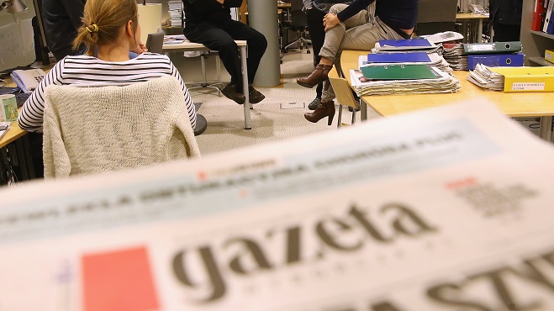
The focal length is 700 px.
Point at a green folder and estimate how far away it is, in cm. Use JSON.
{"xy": [399, 72], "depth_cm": 294.1}
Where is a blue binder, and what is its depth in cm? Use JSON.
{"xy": [398, 57], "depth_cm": 324.7}
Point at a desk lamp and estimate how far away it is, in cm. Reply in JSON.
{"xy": [5, 5], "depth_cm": 412.1}
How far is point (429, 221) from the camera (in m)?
1.088
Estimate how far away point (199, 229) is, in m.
1.087
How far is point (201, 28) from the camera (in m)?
5.190
